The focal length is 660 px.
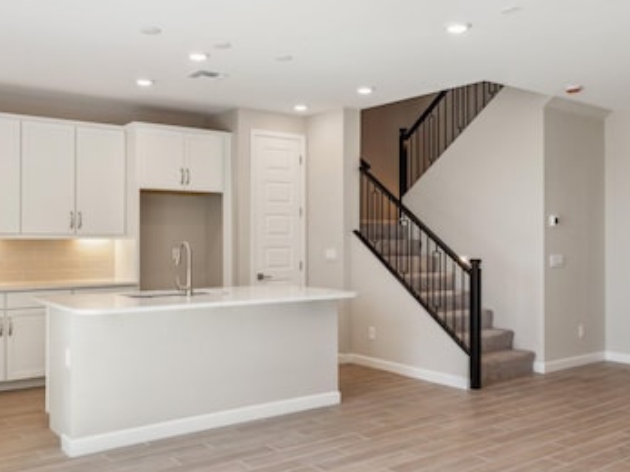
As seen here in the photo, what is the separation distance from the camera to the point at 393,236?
8.70 metres

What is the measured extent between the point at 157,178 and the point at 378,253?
2.53 metres

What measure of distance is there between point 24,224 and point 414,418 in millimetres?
4113

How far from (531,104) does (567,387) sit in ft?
9.73

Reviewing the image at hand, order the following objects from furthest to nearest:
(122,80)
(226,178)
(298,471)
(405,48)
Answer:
(226,178) > (122,80) > (405,48) > (298,471)

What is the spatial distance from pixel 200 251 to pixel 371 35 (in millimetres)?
3844

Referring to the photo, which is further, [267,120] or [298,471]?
[267,120]

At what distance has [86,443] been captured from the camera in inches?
175

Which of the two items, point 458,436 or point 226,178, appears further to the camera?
point 226,178

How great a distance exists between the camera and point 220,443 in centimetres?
465

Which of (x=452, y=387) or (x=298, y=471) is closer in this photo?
(x=298, y=471)

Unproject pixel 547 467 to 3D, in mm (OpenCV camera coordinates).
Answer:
(1465, 1459, 4188)

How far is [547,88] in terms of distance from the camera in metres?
6.46

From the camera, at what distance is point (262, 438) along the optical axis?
4782mm

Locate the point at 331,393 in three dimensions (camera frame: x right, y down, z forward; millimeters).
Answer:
(141, 1359, 5741)

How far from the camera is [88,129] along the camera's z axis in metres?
6.79

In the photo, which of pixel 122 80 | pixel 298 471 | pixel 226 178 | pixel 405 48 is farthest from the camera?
pixel 226 178

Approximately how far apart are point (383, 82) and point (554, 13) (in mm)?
2133

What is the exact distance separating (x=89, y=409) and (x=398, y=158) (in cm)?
673

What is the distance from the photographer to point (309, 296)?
17.4ft

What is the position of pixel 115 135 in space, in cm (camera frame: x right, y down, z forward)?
(-210, -106, 696)

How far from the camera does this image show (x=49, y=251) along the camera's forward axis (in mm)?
7035

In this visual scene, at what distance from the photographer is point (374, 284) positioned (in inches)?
290
